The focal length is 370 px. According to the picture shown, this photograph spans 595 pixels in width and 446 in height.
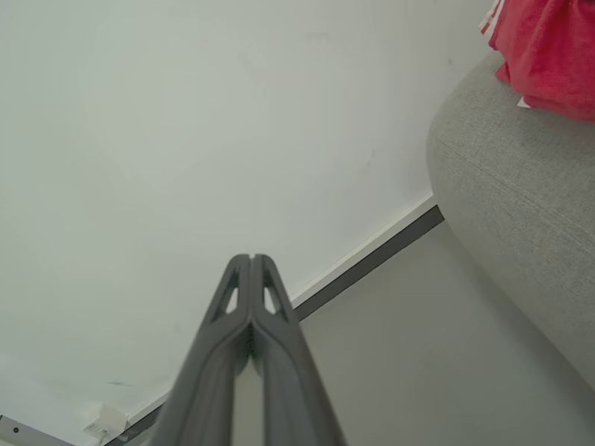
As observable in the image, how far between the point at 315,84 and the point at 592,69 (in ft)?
1.470

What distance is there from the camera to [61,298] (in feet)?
2.434

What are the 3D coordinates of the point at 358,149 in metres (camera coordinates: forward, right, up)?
(0.673, 0.106, 0.130)

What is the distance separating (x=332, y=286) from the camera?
0.823 m

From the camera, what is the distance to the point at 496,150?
12.32 inches

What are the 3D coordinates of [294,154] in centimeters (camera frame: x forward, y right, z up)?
(66.0, -0.8, 12.1)

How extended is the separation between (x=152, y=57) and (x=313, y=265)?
490 millimetres

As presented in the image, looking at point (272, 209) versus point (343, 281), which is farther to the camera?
point (343, 281)

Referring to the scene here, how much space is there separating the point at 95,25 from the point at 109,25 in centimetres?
2.1

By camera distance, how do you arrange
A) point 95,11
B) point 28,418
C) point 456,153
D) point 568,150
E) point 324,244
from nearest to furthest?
point 568,150
point 456,153
point 95,11
point 324,244
point 28,418

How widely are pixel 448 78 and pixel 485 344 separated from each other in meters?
0.420

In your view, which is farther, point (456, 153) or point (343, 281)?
point (343, 281)

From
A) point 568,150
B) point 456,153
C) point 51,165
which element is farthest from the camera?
point 51,165

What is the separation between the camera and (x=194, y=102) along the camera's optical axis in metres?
0.590

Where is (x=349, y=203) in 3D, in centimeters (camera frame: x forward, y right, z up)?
(72.7, 9.7, 3.8)

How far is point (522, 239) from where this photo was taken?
0.285 meters

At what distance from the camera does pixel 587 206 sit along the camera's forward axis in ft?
0.771

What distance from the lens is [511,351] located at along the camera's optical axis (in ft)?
1.751

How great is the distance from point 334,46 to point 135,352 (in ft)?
2.591

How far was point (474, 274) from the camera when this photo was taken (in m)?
0.652

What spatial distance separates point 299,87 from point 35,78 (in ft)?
1.352

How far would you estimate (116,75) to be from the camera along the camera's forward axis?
1.806 ft
